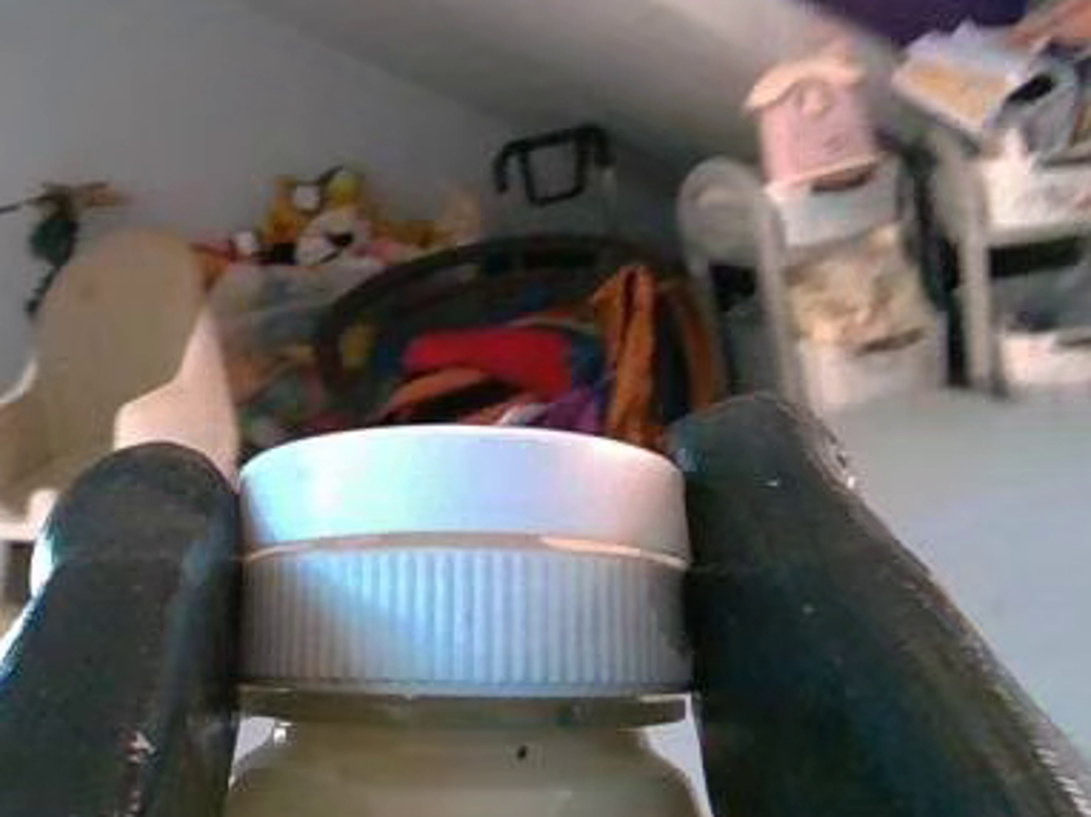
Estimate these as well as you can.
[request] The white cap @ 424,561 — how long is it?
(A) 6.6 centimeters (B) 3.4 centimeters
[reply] (B)
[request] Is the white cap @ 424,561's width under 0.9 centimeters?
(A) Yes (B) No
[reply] (B)
